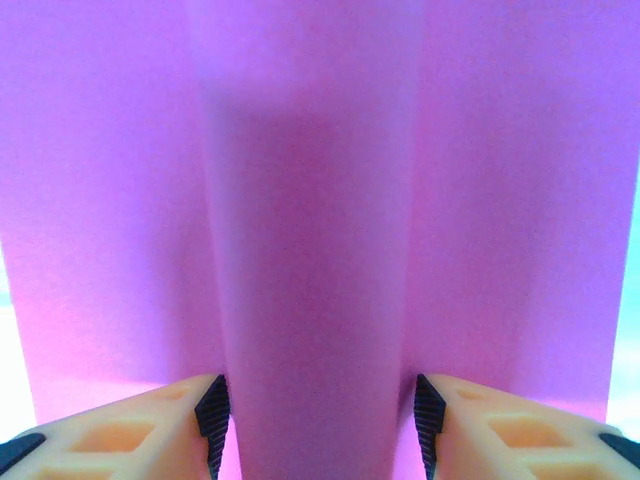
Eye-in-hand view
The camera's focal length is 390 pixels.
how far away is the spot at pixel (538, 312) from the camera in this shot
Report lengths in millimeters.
around 88 mm
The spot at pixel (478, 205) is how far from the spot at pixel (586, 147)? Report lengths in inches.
around 1.0 in
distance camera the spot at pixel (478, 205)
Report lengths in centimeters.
around 8.1 cm
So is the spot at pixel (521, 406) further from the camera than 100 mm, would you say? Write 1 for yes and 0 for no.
0
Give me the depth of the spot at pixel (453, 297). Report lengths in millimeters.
around 86 mm
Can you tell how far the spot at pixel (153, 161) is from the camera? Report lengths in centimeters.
around 7.9 cm
